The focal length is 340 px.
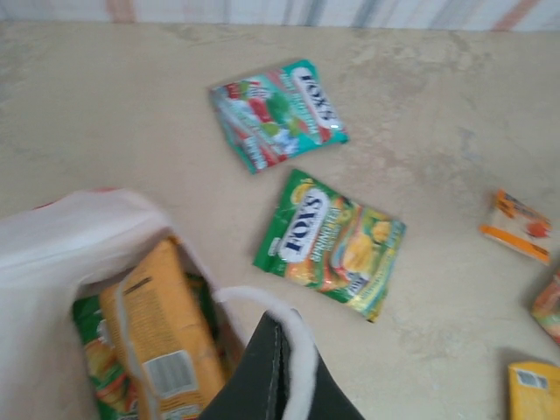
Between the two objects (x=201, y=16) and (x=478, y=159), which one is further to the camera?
(x=478, y=159)

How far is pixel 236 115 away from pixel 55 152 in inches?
8.72

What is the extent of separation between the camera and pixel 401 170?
481mm

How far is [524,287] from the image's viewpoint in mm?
465

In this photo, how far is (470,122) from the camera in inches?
20.71

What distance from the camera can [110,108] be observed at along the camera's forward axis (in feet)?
1.413

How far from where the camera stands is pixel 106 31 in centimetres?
45.9

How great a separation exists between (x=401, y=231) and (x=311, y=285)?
0.139 m

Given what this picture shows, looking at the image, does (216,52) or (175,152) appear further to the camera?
(216,52)

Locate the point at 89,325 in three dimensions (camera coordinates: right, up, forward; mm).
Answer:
(-181, -114, 327)

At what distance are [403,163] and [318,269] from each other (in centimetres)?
21.0

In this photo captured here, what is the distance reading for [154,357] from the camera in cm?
24.4

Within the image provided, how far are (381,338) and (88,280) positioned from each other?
330 mm

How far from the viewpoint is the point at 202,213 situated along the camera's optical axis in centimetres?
41.5

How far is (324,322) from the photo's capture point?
40.5 cm

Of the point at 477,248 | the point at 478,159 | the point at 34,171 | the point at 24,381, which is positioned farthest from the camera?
the point at 478,159

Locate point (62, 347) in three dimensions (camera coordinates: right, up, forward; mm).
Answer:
(-190, -124, 300)

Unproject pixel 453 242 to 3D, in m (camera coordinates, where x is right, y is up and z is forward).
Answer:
(0.243, -0.048, 0.464)

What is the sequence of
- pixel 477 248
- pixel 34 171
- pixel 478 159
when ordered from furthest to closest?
1. pixel 478 159
2. pixel 477 248
3. pixel 34 171

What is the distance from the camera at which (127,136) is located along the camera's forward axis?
42.5cm

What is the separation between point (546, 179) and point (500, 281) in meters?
0.192

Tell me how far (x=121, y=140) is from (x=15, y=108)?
0.130 meters
